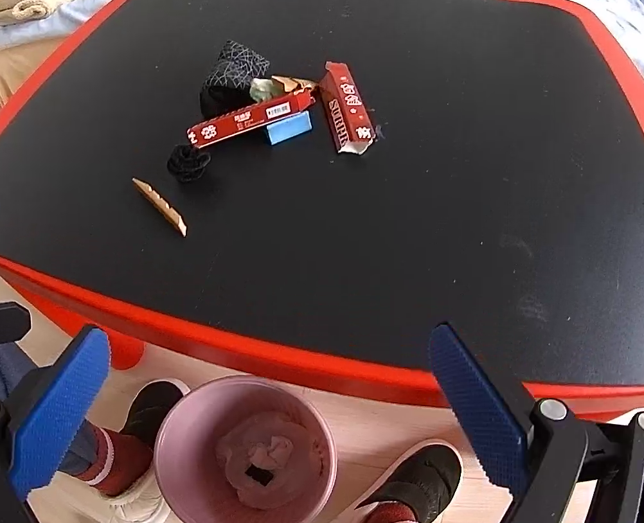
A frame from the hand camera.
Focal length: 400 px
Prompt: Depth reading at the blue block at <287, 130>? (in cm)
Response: Looks like 26.2 cm.

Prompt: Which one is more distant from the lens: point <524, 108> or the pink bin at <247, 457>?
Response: The pink bin at <247, 457> is the more distant one.

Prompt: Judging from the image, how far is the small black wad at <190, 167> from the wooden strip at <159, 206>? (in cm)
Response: About 3.3 cm.

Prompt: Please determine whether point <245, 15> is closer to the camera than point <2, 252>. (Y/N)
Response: N

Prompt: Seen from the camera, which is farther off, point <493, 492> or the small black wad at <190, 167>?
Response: My answer is point <493, 492>.

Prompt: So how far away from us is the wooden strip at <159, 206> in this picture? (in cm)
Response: About 23.0 cm from the camera.

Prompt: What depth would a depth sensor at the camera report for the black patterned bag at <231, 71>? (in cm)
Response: It's 25.9 cm away.

